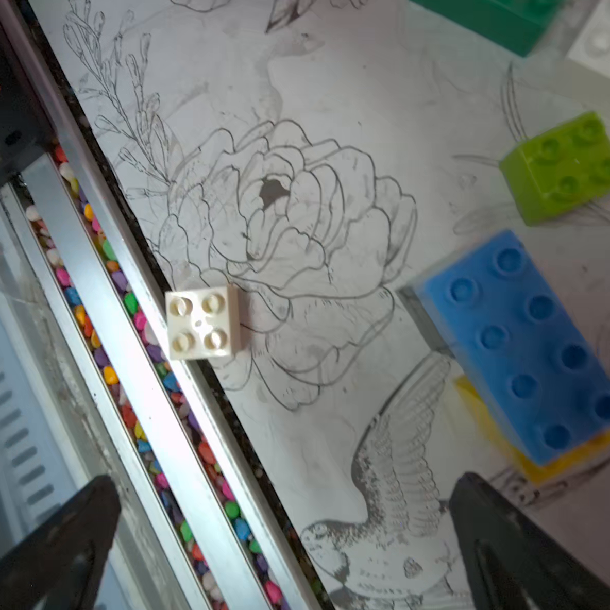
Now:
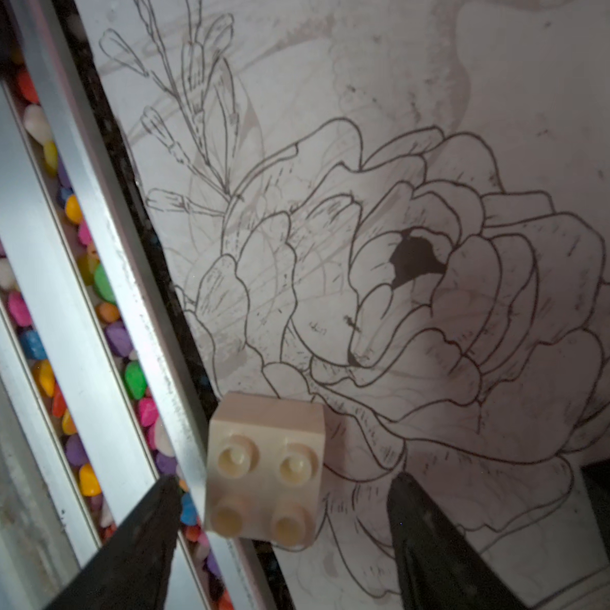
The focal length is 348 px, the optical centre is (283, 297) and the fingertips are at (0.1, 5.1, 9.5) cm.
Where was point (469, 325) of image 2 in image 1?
[310, 220]
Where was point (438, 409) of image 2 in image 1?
[304, 274]
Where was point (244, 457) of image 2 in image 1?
[184, 308]
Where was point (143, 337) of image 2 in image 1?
[132, 272]
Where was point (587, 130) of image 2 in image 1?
[346, 103]
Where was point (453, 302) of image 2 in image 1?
[298, 210]
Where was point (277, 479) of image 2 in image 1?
[203, 313]
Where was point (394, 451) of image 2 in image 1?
[284, 307]
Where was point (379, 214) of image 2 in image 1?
[249, 172]
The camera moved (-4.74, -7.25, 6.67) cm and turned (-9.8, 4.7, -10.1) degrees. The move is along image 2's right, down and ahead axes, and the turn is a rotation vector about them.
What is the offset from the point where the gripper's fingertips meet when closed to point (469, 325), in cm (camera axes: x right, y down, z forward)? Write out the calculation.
Match in image 1: (310, 220)
Lens distortion: small
With the camera's turn undone = (310, 220) rotated by (9.8, -4.7, 10.1) degrees = (301, 159)
Parallax in x = 301 − 469 = -168 px
Pixels from centre = 301 − 283 = 18 px
Depth = (focal length × move right − pixels from centre × move ahead) ÷ parallax = (348 × (-4.74) − 18 × 6.67) ÷ (-168) = (-1649.52 − 120.06) ÷ (-168) = -1769.58 ÷ (-168) = 10.5 cm
Right of the camera = (x − centre x) × depth ÷ focal length = (469 − 283) × 10.5 ÷ 348 = 5.6 cm
Down from the camera = (y − centre y) × depth ÷ focal length = (325 − 297) × 10.5 ÷ 348 = 0.8 cm
Offset = (right, down, depth) − fingertips = (5.6, 0.8, 10.5) − (0.1, 5.1, 9.5) = (5.5, -4.3, 1.0) cm
Is that point where the fingertips would close? no
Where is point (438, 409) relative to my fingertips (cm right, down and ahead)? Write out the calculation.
Match in image 1: (304, 274)
Lens distortion: small
With the camera's turn undone = (304, 274) rotated by (9.8, -4.7, 10.1) degrees = (285, 215)
Parallax in y = 215 − 409 = -194 px
Pixels from centre = 215 − 297 = -82 px
Depth = (focal length × move down − pixels from centre × move ahead) ÷ parallax = (348 × (-7.25) − (-82) × 6.67) ÷ (-194) = (-2523 − (-546.94)) ÷ (-194) = -1976.06 ÷ (-194) = 10.2 cm
Right of the camera ≈ 4.5 cm
Down from the camera ≈ 3.1 cm
Offset = (right, down, depth) − fingertips = (4.5, 3.1, 10.2) − (0.1, 5.1, 9.5) = (4.4, -2.0, 0.7) cm
Is that point where the fingertips would close? no
